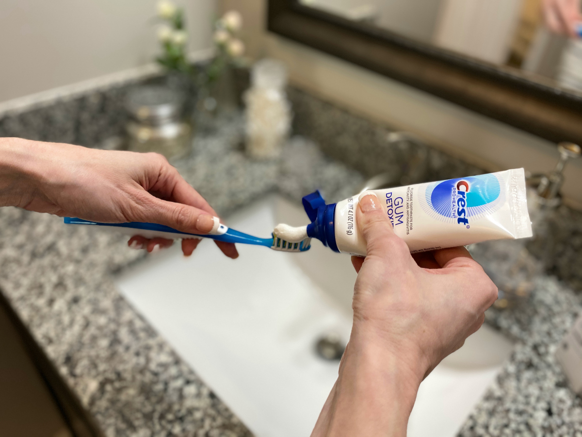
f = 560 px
Please work out how wide the clear glass container at column 157, row 122 is.

9.6 cm

Give me the depth of the toothbrush at column 220, row 234.

44.1 cm

Which is nearer in depth, the plant in vase at column 223, row 63 or the blue flip cap at column 320, row 219?

The blue flip cap

The white toothpaste tube at column 430, row 213: how long?

15.1 cm

Planning a pinch grasp: is the white toothpaste tube at column 430, row 213 narrower than the 3 cm finger gap? (yes/no)

No

